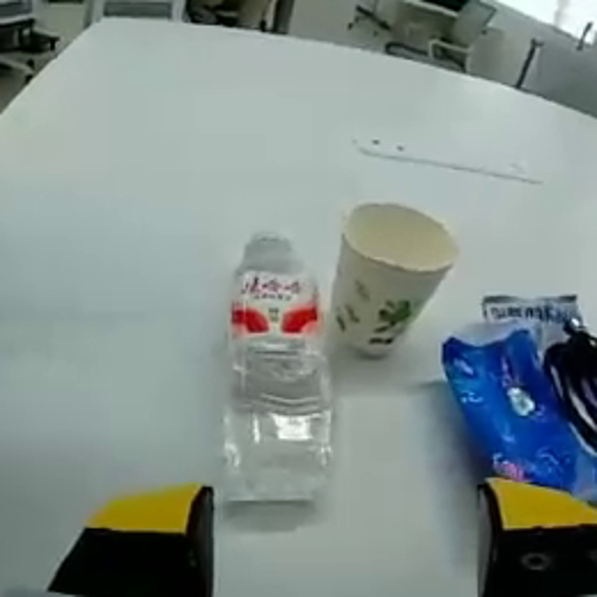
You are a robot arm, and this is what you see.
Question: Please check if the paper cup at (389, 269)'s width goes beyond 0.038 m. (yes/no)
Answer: yes

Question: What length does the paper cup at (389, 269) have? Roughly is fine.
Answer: Estimated 0.09 m.

